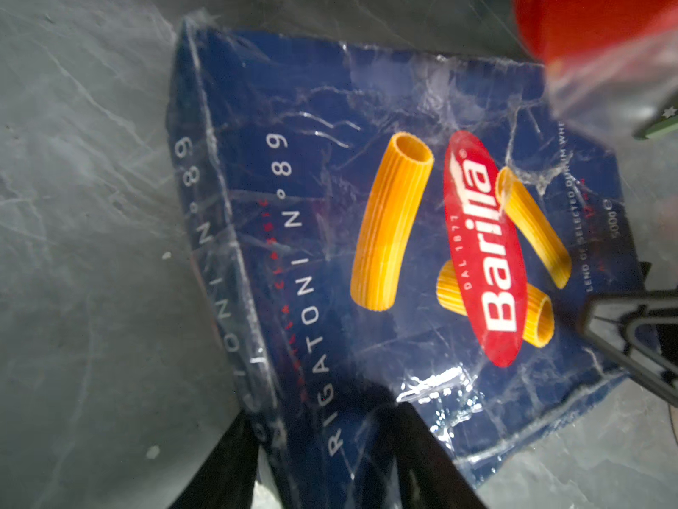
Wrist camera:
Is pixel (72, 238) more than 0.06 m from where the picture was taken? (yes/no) yes
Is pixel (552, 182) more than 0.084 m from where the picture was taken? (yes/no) yes
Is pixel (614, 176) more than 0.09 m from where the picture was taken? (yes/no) yes
